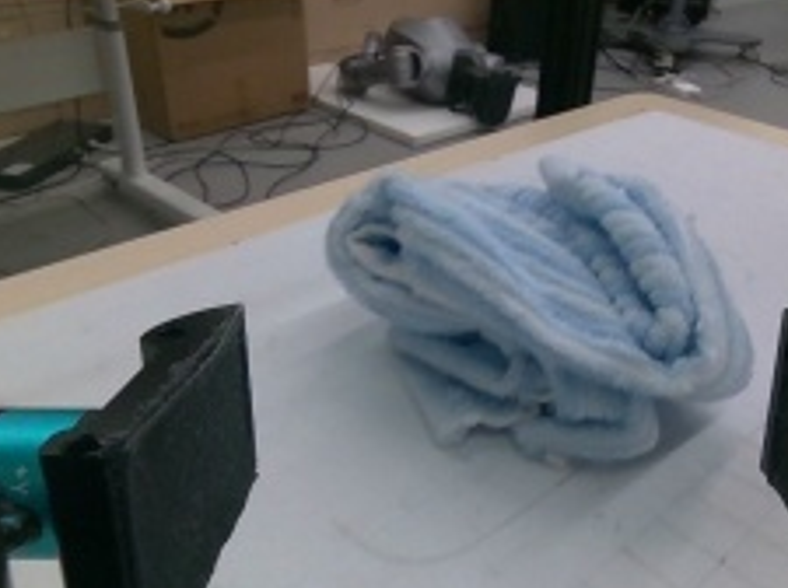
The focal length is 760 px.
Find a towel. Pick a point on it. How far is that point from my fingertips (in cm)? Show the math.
Where the fingertips would meet: at (499, 369), depth ≈ 11.4 cm
Towel: at (558, 320), depth ≈ 26.3 cm
Ahead = object depth - fingertip depth = 26.3 - 11.4 = 14.9 cm
Right of the fingertips ≈ 3.3 cm
Down from the fingertips ≈ -0.7 cm
Straight-line distance = sqrt(ahead^2 + right^2 + down^2) = sqrt(14.9^2 + 3.3^2 + (-0.7)^2) = 15.3 cm
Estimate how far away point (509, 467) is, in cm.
27.3
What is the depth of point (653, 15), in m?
3.523
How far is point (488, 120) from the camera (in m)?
2.490
